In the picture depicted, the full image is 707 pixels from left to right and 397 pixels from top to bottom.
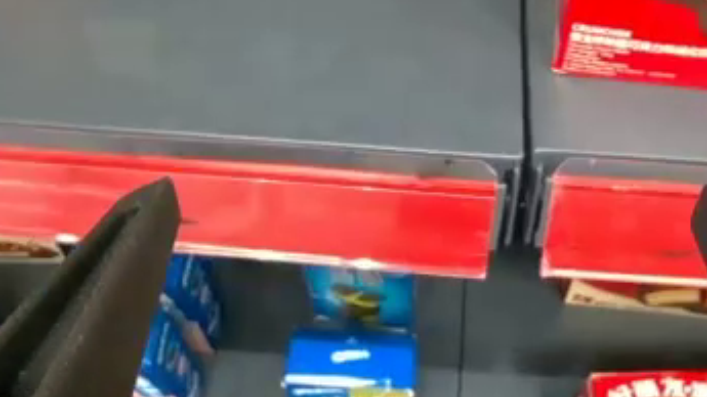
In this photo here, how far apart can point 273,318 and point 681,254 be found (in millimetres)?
459

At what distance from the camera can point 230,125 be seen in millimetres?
261

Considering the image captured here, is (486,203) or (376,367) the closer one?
(486,203)

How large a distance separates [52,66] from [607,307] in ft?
1.824

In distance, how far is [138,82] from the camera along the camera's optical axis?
27.7 centimetres

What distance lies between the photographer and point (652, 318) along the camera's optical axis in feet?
2.121

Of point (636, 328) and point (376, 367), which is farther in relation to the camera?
point (636, 328)

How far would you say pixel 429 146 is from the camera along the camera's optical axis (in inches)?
9.81

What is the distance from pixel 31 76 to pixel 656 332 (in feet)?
1.923

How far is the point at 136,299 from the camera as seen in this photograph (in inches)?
4.24

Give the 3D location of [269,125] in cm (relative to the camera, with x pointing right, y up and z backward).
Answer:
(-3.1, 2.7, -26.0)

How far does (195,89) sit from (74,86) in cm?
4.9

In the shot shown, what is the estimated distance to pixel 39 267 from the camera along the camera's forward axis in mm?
676

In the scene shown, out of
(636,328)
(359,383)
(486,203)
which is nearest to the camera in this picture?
(486,203)

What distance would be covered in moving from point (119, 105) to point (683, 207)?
21.7 centimetres

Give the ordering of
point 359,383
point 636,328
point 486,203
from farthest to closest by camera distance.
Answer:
point 636,328, point 359,383, point 486,203

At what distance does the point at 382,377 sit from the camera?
48.7 cm

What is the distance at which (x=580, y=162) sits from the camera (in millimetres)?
234

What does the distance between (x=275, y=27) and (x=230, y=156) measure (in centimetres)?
6.9

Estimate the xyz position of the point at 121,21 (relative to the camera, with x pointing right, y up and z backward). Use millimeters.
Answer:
(-100, 77, -302)

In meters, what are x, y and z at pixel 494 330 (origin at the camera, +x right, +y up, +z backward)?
(0.141, -0.132, -0.654)

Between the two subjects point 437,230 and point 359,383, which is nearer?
point 437,230

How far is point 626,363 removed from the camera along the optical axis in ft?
2.041
